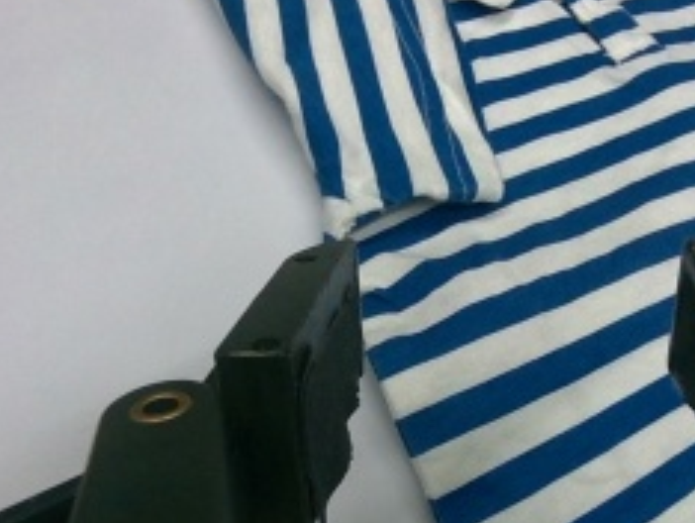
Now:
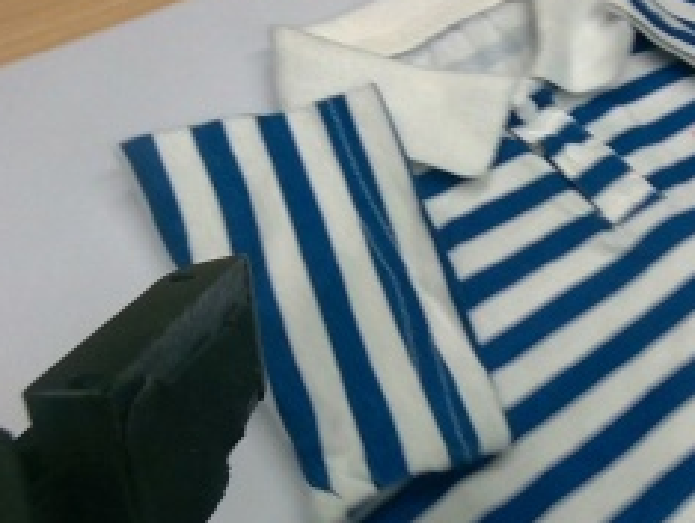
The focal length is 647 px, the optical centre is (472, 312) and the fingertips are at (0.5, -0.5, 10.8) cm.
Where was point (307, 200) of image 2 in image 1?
out of view
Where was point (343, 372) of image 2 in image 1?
[365, 124]
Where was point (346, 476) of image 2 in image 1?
[359, 193]
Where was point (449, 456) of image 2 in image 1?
[449, 188]
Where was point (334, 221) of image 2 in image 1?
[371, 17]
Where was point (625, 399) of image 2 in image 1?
[609, 187]
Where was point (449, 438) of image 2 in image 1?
[452, 177]
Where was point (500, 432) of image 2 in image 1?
[496, 188]
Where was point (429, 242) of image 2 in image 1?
[452, 48]
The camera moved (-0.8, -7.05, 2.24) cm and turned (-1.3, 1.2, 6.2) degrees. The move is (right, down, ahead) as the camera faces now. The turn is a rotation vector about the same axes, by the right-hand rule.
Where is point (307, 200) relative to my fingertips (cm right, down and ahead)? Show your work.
Match in image 1: out of view, so can't triangulate
Depth by eye ≈ 18.5 cm
Right of the camera = (x - centre x) × depth / focal length = (307 - 472) × 18.5 / 647 = -4.7 cm
Down from the camera = (y - centre y) × depth / focal length = (200 - 312) × 18.5 / 647 = -3.2 cm
From the fingertips = (right, down, depth) - fingertips = (-4.7, -3.2, 18.5) - (0.5, -0.5, 10.8) = (-5.2, -2.7, 7.7) cm
Between the fingers? no
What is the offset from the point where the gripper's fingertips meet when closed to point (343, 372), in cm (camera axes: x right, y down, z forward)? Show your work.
Match in image 1: (365, 124)
Lens distortion: small
Corrected for the turn = (365, 124) rotated by (1.3, -1.2, -6.2) degrees = (330, 121)
Shift in y = 121 - 372 = -251 px
Pixels from centre = 121 - 312 = -191 px
Depth = (focal length × move down - pixels from centre × move ahead) / shift = (647 × (-7.05) - (-191) × 2.24) / (-251) = (-4561.35 - (-427.84)) / (-251) = -4133.51 / (-251) = 16.5 cm
Right of the camera = (x - centre x) × depth / focal length = (343 - 472) × 16.5 / 647 = -3.3 cm
Down from the camera = (y - centre y) × depth / focal length = (372 - 312) × 16.5 / 647 = 1.5 cm
From the fingertips = (right, down, depth) - fingertips = (-3.3, 1.5, 16.5) - (0.5, -0.5, 10.8) = (-3.8, 2.0, 5.7) cm
Between the fingers? no
